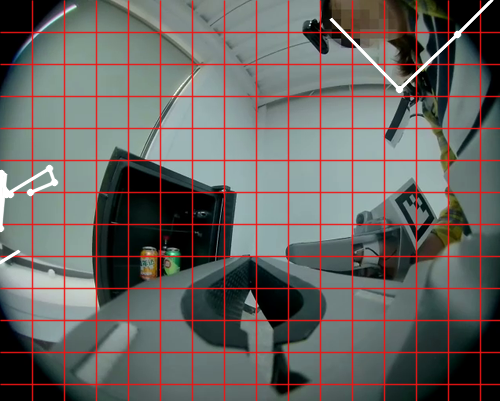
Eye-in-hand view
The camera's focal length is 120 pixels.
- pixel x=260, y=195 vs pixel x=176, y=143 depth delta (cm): 67
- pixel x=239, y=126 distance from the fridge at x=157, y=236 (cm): 130
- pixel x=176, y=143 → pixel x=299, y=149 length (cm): 118
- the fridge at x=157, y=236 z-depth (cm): 43
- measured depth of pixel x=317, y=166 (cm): 108
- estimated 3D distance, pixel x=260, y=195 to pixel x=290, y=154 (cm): 57
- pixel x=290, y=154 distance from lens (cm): 125
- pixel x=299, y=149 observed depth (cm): 121
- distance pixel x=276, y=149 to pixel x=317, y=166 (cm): 52
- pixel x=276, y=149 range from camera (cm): 134
